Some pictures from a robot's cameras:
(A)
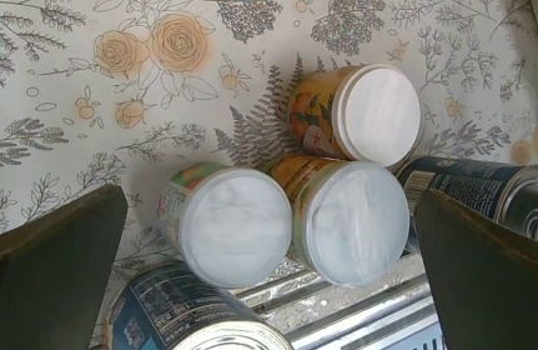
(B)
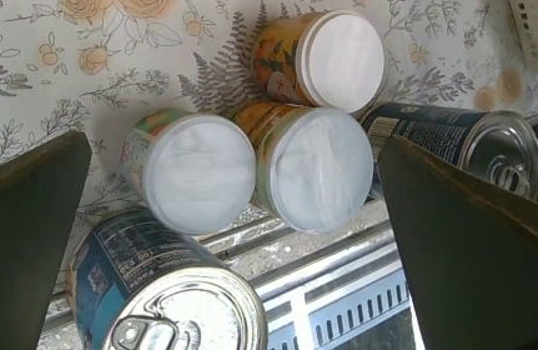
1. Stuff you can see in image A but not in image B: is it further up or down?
up
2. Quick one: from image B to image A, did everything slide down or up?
down
